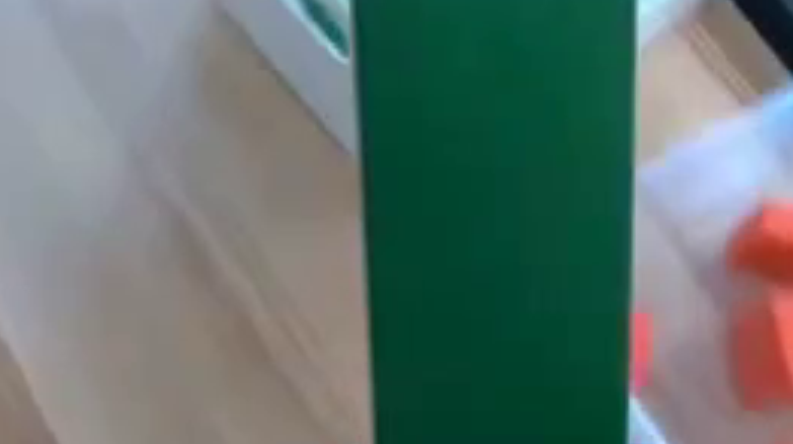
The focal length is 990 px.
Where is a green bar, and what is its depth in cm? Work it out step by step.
Position in the image: (499, 326)
Edges: (372, 346), (627, 346)
Size in the image = 627 - 372 = 255 px
Physical size ≈ 2.4 cm
Distance = focal length × physical size / size in the image = 990 × 2.4 / 255 = 9.3 cm
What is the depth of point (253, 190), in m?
0.35
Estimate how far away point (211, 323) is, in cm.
32.9
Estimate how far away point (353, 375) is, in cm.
33.2
